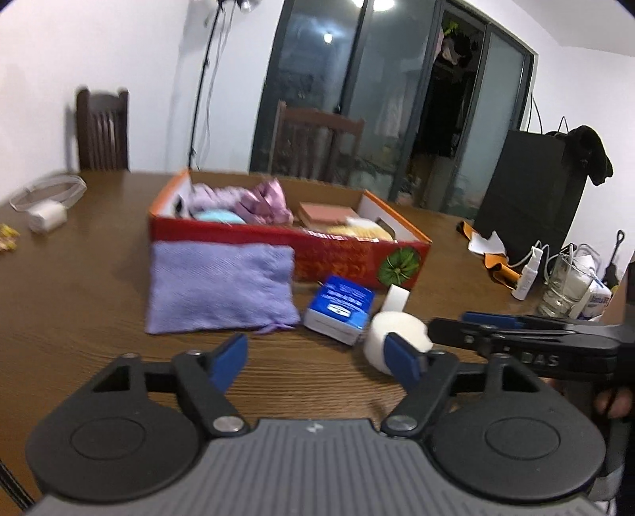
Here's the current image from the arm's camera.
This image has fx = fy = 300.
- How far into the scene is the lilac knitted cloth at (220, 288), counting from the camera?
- 248 mm
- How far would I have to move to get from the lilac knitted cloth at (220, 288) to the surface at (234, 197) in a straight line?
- 239 mm
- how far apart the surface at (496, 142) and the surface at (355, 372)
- 2886 mm
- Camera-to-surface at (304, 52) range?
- 1699 mm
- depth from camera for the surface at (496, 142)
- 2242 mm
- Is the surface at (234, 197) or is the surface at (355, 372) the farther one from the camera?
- the surface at (234, 197)
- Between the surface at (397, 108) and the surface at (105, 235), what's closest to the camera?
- the surface at (105, 235)
